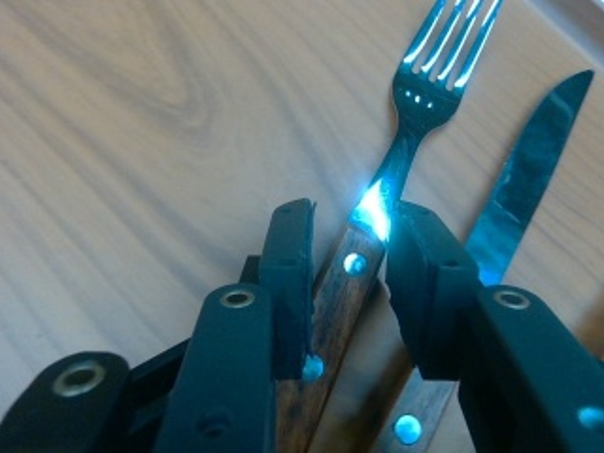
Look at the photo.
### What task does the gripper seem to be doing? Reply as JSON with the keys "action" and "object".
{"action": "grasping", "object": "fork"}

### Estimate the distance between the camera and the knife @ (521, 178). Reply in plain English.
4.9 inches from the camera.

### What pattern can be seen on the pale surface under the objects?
wavy wood grain

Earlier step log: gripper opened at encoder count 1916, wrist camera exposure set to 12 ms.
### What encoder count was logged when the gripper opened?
1916

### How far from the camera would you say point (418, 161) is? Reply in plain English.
5.0 inches or so.

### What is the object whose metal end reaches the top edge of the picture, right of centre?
a fork

